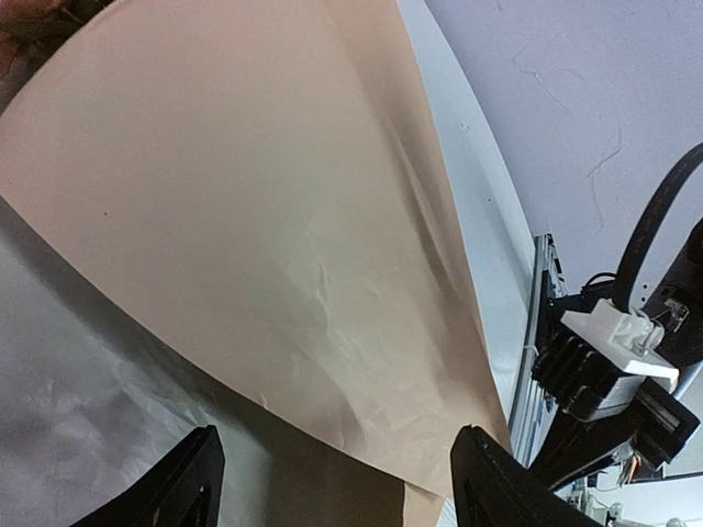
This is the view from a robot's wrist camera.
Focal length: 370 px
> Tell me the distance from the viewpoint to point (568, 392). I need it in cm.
About 11.4 cm.
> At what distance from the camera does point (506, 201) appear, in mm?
About 550 mm.
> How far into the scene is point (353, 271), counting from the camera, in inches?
About 8.2 in.
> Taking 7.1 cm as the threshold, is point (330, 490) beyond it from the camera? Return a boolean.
True
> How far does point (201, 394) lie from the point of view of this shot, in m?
About 0.134 m.
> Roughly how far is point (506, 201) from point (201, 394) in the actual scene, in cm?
About 54.1 cm.
